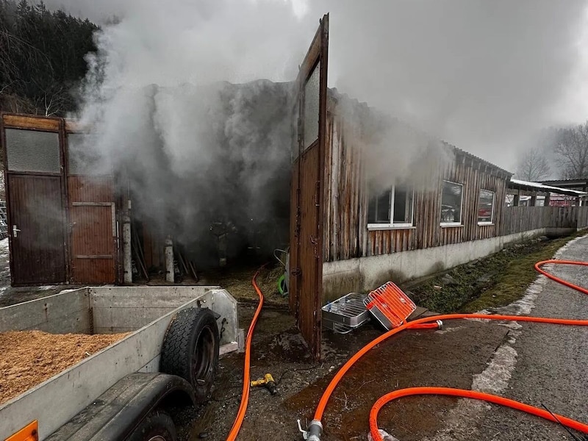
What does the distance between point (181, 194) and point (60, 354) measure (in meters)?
5.44

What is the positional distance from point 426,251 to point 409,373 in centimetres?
497

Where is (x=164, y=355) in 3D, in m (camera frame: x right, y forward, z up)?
(-1.00, 2.20, -1.04)

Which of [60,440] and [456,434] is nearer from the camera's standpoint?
[60,440]

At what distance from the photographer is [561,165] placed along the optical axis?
163 feet

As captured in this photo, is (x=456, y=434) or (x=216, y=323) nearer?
(x=456, y=434)

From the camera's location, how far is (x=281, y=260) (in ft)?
23.8

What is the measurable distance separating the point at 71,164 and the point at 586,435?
27.2 ft

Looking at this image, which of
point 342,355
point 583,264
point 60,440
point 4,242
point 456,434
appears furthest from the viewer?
point 4,242

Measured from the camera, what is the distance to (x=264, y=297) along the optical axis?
19.3 ft

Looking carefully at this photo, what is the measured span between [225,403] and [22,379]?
5.07 feet

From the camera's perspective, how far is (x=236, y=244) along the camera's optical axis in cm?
910

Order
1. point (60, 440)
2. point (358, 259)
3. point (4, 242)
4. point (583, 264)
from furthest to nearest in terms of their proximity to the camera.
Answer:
point (4, 242) > point (583, 264) > point (358, 259) > point (60, 440)

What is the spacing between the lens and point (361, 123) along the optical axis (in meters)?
5.36

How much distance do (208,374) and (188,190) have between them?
514 centimetres

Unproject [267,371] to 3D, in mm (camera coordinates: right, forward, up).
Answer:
(-296, 3154, -1667)

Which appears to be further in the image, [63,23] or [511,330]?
[63,23]

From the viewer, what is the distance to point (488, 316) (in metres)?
4.45

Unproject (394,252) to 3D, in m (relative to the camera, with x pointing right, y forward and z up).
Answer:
(2.25, 6.42, -0.72)

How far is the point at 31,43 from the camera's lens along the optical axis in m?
9.70

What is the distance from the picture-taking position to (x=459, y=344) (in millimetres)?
3715

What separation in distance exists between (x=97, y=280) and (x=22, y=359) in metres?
4.91

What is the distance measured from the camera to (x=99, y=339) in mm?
2145
